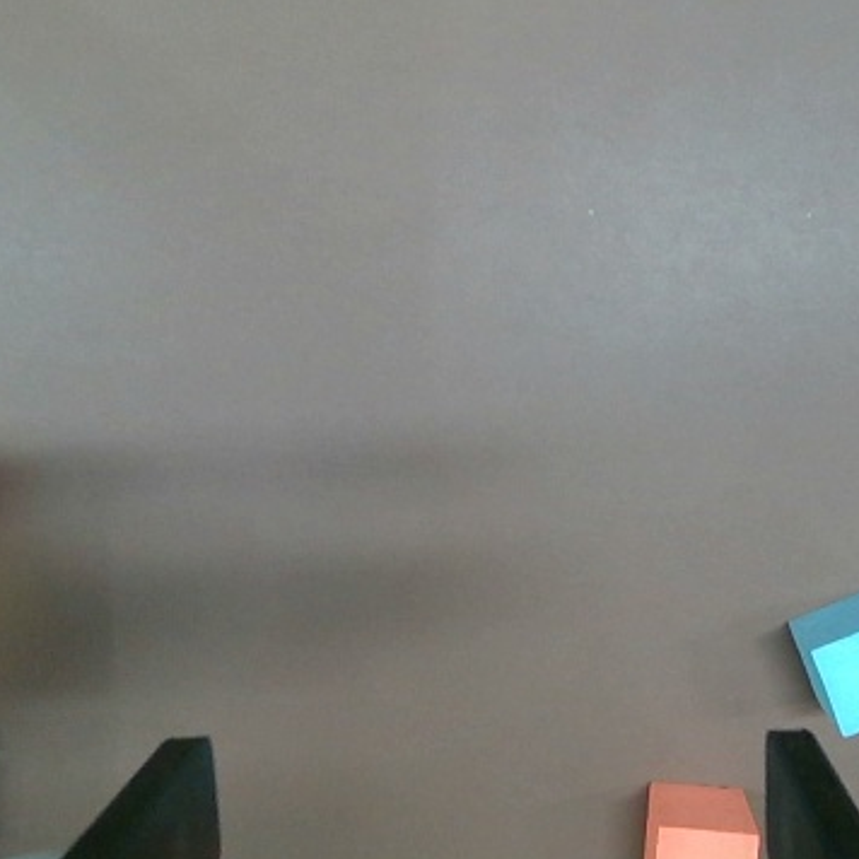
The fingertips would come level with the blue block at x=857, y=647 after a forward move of 380 mm.
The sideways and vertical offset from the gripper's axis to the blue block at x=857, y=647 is 196 mm right and 131 mm down.
